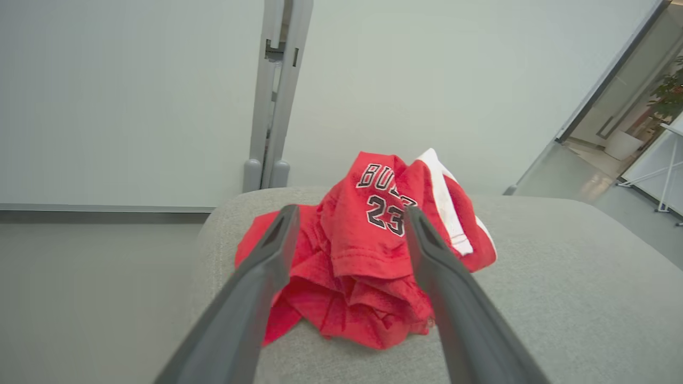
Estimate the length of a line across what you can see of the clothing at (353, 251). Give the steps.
Real span ≈ 17.0 cm
Endpoints: (313, 206), (425, 334)
Apparent span = √((425 - 313)² + (334 - 206)²) = 170 px
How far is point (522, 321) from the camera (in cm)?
30.6
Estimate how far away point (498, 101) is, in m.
0.76
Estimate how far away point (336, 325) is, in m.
0.22
